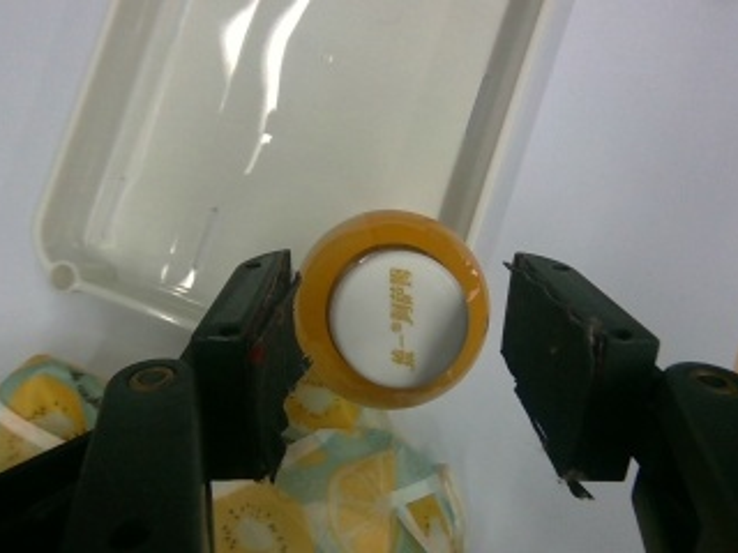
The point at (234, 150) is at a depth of 0.275 metres.
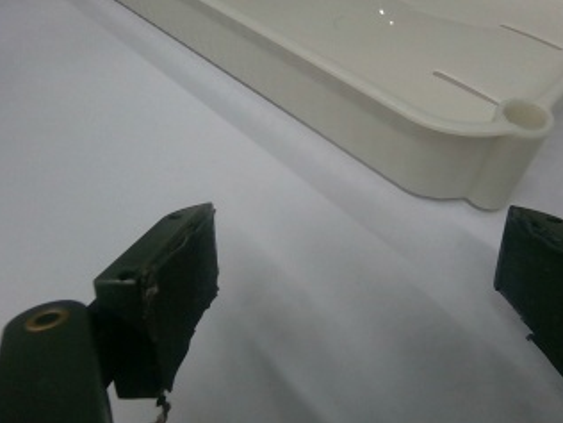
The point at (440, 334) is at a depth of 0.112 metres.
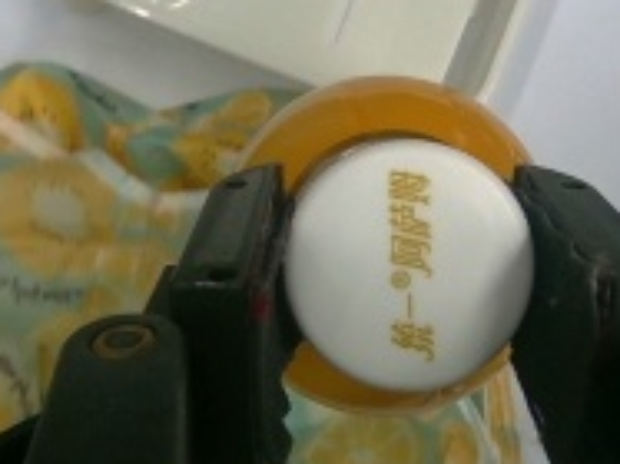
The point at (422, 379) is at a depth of 0.094 metres.
